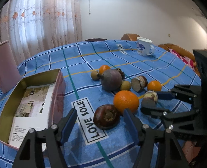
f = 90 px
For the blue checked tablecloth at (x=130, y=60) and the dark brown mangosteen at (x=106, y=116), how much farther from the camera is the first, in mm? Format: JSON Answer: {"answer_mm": 238}
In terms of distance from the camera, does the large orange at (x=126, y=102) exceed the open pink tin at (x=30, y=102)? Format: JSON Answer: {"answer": false}
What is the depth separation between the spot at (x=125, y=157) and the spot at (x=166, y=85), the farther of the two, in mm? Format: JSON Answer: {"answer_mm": 128}
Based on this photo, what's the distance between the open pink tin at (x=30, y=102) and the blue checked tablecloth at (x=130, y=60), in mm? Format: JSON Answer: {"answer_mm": 400}
